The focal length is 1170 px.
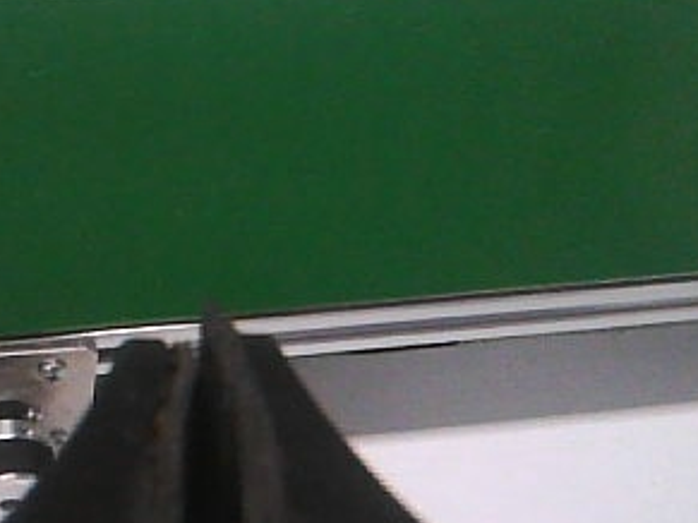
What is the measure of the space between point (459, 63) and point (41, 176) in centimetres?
15.3

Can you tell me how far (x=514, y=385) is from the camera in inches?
16.39

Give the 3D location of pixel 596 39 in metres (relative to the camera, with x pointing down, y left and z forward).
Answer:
(-0.080, -0.089, 0.435)

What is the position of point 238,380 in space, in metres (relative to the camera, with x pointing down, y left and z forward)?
(0.011, 0.010, 0.109)

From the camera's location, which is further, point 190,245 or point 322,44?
point 322,44

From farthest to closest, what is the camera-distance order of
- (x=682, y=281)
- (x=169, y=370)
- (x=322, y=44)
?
(x=322, y=44), (x=682, y=281), (x=169, y=370)

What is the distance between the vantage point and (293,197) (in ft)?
1.183

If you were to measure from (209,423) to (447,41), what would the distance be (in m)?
0.321

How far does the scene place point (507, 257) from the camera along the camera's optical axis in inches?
14.18

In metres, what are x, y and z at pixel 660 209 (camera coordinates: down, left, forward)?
(-0.017, -0.096, 0.383)

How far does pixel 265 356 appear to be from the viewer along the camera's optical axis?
11.6cm

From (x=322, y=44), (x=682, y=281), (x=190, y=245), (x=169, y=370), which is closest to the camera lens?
(x=169, y=370)

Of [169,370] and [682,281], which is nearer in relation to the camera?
[169,370]

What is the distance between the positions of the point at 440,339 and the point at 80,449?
0.876ft

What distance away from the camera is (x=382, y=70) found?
405 mm

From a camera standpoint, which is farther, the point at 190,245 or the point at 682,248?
the point at 682,248

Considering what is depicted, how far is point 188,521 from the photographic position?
0.104m

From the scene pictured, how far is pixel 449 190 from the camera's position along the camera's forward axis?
0.374 m

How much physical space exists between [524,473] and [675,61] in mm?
156

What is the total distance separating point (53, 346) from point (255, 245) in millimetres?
67

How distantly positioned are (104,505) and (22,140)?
0.290m

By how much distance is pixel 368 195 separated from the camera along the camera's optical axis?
36.6 centimetres

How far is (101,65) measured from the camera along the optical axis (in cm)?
38.4
